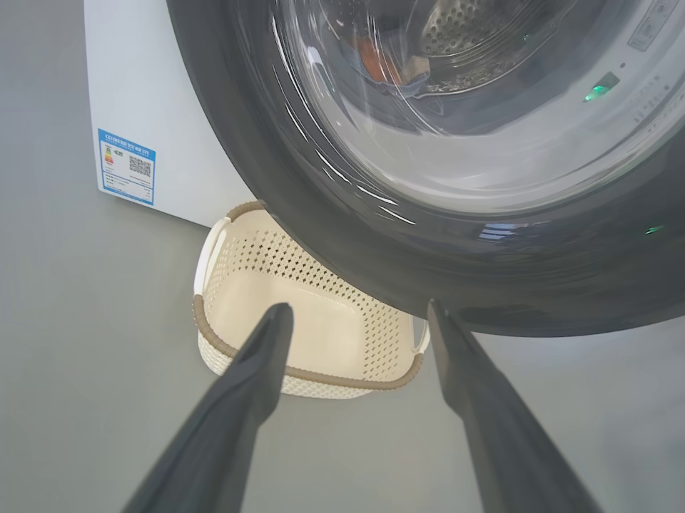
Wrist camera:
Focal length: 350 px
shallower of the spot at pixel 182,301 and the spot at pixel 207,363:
spot at pixel 207,363
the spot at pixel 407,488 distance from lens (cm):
44.0
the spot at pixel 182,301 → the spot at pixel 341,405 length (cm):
24.7
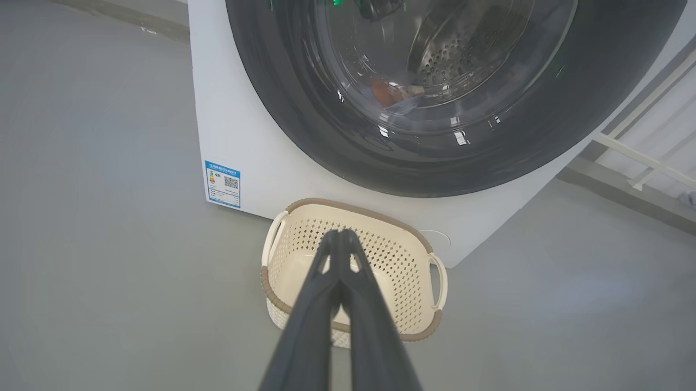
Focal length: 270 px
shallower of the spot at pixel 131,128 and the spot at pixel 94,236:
spot at pixel 94,236
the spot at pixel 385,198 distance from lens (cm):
49.1
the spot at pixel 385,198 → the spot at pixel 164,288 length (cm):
38.4
